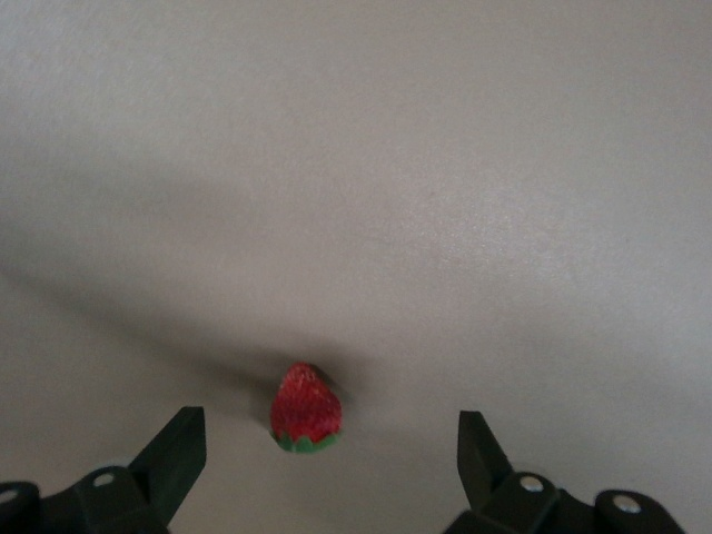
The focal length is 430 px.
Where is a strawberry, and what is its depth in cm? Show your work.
Position in the image: (305, 416)
Endpoints: (305, 363), (305, 452)
Span in pixels = 452 - 363 = 89 px
Physical span ≈ 3.7 cm
Distance = focal length · physical span / span in pixels = 430 · 3.7 / 89 = 17.9 cm
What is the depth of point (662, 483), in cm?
24.0
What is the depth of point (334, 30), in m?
0.18
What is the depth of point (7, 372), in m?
0.18
